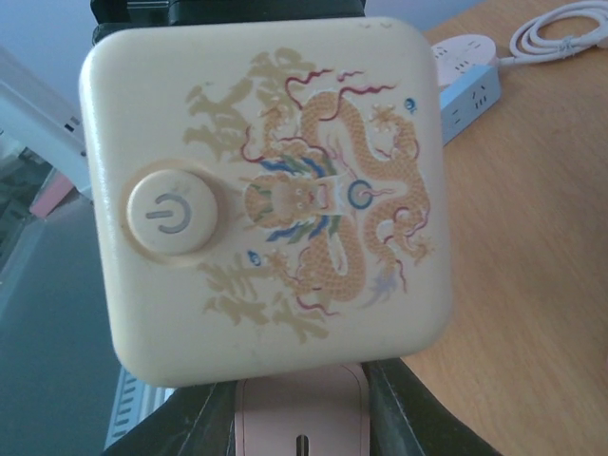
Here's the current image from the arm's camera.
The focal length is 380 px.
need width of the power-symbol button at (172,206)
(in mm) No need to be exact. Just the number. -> 13
